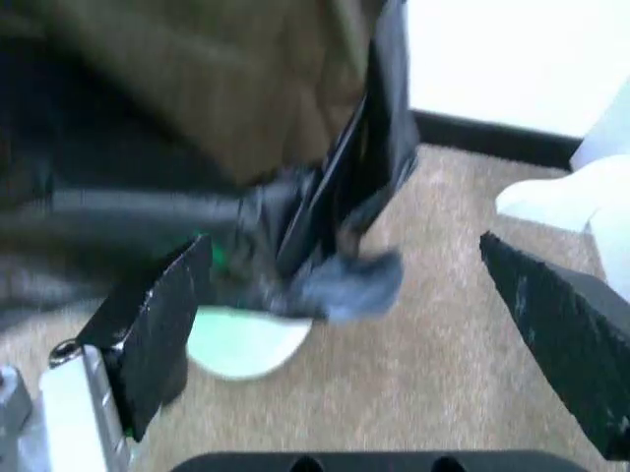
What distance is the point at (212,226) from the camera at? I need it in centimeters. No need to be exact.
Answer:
17 centimeters
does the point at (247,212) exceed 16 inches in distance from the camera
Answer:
No
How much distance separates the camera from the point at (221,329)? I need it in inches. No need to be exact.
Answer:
16 inches
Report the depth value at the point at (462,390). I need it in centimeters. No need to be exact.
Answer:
41 centimeters
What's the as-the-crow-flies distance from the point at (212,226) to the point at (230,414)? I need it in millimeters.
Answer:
271 millimeters
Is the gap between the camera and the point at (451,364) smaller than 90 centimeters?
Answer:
Yes
